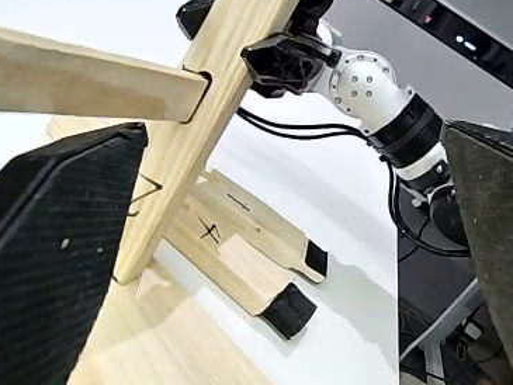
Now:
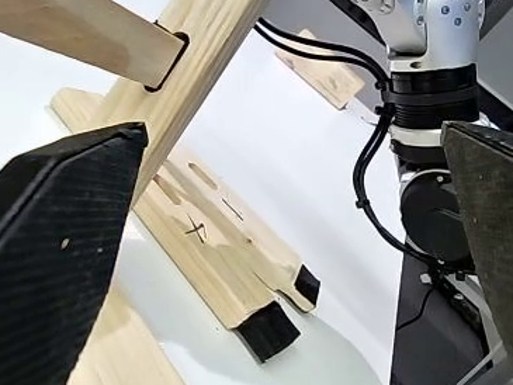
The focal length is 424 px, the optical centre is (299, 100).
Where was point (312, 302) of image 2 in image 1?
[323, 274]
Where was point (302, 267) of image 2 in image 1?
[309, 242]
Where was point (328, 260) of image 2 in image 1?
[330, 226]
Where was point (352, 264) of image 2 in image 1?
[352, 224]
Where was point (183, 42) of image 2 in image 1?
moved
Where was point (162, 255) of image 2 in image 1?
[183, 259]
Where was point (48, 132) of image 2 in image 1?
hidden
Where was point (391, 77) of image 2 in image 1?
moved
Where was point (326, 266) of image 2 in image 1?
[330, 232]
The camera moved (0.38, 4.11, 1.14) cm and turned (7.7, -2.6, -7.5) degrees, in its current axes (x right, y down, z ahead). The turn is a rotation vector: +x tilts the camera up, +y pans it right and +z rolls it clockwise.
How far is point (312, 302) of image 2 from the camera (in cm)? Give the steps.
In image 1: (323, 274)
Lens distortion: small
Corrected for the turn = (323, 274) rotated by (-7.7, 2.6, 7.5) degrees = (316, 348)
Parallax in y = 348 - 302 = 46 px
Pixels from centre = 348 - 100 = 248 px
Depth = (focal length * move down - pixels from centre * move ahead) / parallax = (424 * 4.11 - 248 * 1.14) / 46 = (1742.64 - 282.72) / 46 = 1459.92 / 46 = 31.7 cm
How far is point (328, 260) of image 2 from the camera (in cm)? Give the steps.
In image 1: (330, 226)
Lens distortion: small
Corrected for the turn = (330, 226) rotated by (-7.7, 2.6, 7.5) degrees = (330, 296)
Parallax in y = 296 - 260 = 36 px
Pixels from centre = 296 - 100 = 196 px
Depth = (focal length * move down - pixels from centre * move ahead) / parallax = (424 * 4.11 - 196 * 1.14) / 36 = (1742.64 - 223.44) / 36 = 1519.2 / 36 = 42.2 cm
